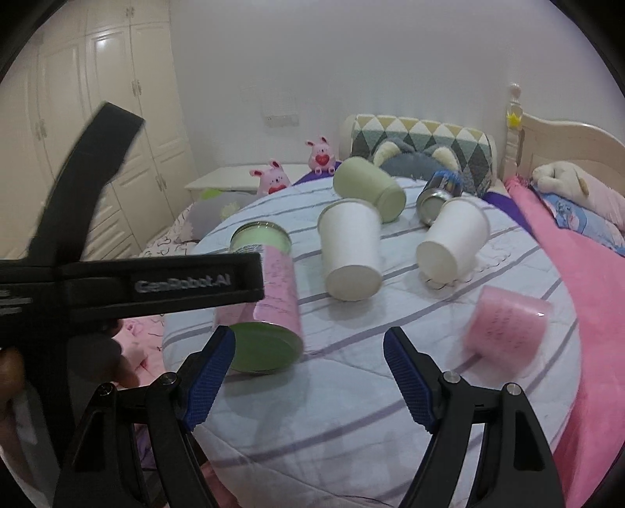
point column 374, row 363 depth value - 175 millimeters
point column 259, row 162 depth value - 1556 millimeters
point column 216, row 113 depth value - 1400 millimeters
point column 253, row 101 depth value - 1241 millimeters
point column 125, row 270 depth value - 60 millimeters
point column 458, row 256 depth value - 201 millimeters
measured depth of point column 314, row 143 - 904 millimeters
